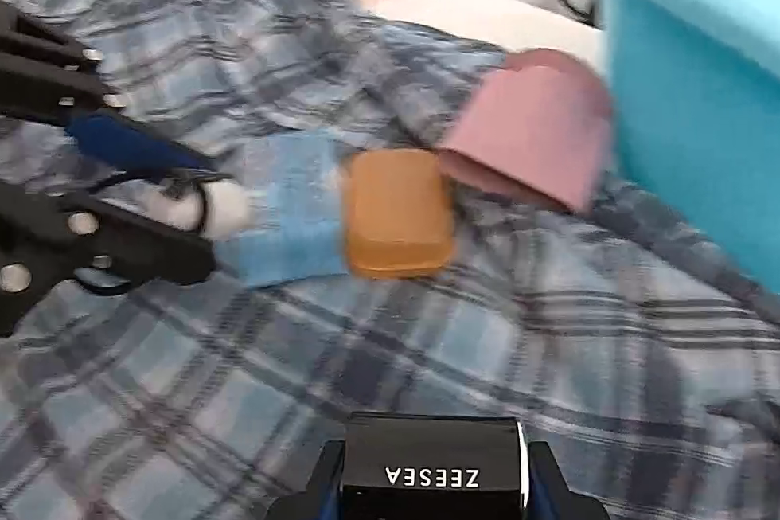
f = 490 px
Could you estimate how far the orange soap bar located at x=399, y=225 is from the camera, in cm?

About 18.0 cm from the camera.

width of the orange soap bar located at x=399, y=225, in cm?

Maybe 4.2 cm.

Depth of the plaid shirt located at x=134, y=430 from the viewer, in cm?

Approximately 13.6 cm.

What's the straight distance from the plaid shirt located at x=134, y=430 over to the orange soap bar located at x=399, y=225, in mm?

Roughly 119 mm in a straight line.

